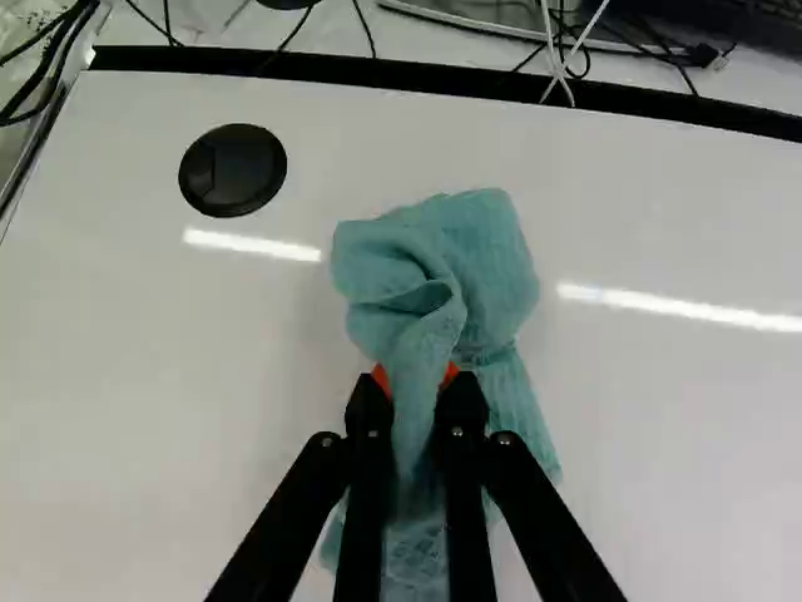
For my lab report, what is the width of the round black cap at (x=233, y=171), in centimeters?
8.9
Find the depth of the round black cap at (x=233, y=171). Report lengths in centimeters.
24.2
